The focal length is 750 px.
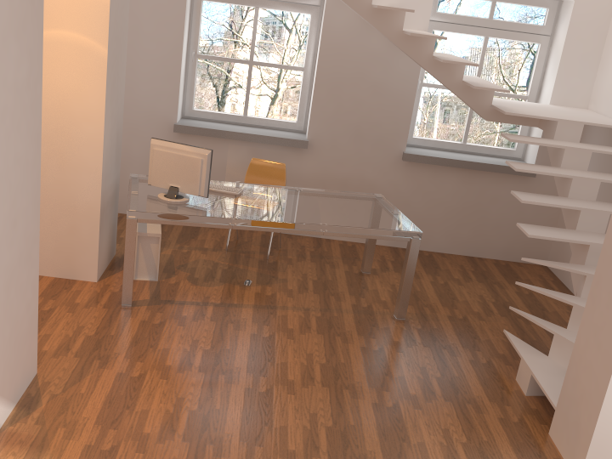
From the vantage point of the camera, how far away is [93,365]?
4643 mm

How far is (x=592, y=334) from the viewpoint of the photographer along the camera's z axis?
14.0ft

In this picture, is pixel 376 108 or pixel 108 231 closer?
pixel 108 231

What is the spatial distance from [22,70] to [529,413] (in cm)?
364

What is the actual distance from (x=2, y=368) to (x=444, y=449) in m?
2.48

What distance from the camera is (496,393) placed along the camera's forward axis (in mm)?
5080

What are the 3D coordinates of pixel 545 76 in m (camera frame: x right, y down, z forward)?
(2.39, -1.52, 7.76)

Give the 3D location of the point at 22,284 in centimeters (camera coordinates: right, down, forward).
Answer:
(-153, 29, 399)

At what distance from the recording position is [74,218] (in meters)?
5.77

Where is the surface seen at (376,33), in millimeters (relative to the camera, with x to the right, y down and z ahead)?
(668, -1854, 7293)

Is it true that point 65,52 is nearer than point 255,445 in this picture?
No

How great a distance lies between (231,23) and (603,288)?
6.30 metres

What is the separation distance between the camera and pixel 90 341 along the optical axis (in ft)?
16.2

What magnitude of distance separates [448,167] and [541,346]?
2.36 metres

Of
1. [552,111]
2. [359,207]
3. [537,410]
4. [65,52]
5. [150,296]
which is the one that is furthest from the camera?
[552,111]

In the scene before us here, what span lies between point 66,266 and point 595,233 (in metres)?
4.07

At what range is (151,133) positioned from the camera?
7514 mm

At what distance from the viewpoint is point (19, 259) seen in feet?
12.8

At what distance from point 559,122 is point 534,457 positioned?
3140 millimetres

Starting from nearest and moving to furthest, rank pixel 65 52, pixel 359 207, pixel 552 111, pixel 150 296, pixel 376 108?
pixel 65 52, pixel 150 296, pixel 359 207, pixel 552 111, pixel 376 108

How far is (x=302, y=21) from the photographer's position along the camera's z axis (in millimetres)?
9274

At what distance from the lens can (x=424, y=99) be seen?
377 inches

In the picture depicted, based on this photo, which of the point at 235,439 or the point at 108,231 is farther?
the point at 108,231
